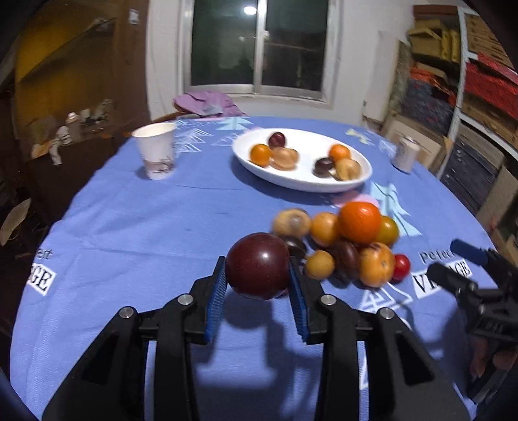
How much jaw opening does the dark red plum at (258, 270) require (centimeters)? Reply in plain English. The width of the dark red plum at (258, 270) is 3.5 centimeters.
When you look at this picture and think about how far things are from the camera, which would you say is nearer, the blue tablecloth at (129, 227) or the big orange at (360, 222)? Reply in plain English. In the depth comparison of the blue tablecloth at (129, 227) and the big orange at (360, 222), the closer one is the big orange.
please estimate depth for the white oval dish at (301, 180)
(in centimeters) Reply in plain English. Along the camera's viewing axis, the white oval dish at (301, 180) is 24.8 centimeters out.
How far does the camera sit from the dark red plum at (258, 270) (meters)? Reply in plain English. Seen from the camera, the dark red plum at (258, 270) lies at a depth of 0.100 meters.
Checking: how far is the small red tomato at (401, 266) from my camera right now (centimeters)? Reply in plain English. The small red tomato at (401, 266) has a depth from the camera of 16.4 centimeters.
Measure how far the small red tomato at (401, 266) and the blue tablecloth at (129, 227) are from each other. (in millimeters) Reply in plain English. The distance from the small red tomato at (401, 266) to the blue tablecloth at (129, 227) is 319 millimeters.
